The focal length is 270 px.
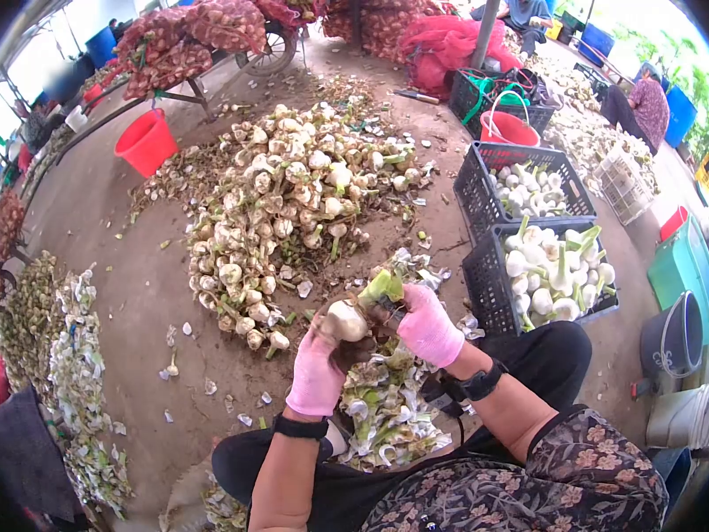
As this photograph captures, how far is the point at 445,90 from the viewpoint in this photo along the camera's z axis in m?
1.084

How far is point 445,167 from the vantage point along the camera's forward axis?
0.965 meters

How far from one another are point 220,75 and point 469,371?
2.109 meters

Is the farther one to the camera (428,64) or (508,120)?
(428,64)

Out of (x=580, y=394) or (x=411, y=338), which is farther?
(x=580, y=394)

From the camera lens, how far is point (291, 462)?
0.251 m

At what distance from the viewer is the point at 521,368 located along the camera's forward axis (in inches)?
15.65

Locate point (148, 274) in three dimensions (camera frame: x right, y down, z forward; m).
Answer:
(-0.820, 0.038, 0.855)

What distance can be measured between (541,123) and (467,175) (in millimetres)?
708

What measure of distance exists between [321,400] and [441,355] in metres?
0.142

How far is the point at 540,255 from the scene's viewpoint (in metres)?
0.539

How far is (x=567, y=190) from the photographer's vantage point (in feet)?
2.500

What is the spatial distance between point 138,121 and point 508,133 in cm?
162.2

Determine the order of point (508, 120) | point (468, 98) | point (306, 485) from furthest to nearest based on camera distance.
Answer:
1. point (468, 98)
2. point (508, 120)
3. point (306, 485)

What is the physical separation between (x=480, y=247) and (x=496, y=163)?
1.139 feet

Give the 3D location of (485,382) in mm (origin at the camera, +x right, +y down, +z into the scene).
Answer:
(154, 137, 273)

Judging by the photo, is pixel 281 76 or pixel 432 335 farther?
pixel 281 76

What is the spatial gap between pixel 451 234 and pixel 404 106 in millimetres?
721

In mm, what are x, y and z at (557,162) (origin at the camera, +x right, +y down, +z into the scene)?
(768, -390, 762)

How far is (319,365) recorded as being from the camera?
10.89 inches

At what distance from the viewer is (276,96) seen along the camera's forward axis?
1.206 m

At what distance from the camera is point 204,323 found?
78.1 centimetres

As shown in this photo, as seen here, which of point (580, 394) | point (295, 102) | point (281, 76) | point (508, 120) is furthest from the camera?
point (281, 76)
